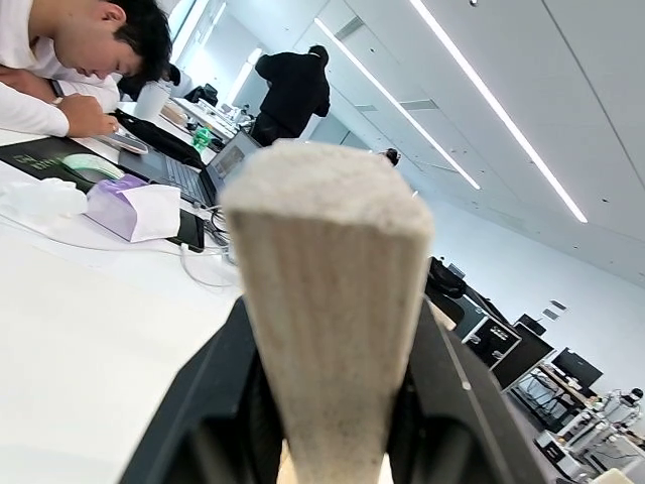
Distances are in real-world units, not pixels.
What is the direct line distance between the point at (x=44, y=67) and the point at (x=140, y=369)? About 35.9 inches
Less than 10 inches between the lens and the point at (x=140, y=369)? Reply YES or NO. NO
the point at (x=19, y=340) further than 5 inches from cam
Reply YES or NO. YES
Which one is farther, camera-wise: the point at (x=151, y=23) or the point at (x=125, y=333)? The point at (x=151, y=23)
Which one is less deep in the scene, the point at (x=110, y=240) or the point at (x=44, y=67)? The point at (x=110, y=240)
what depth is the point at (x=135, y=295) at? About 16.2 inches
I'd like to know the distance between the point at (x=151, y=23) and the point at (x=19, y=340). About 33.2 inches
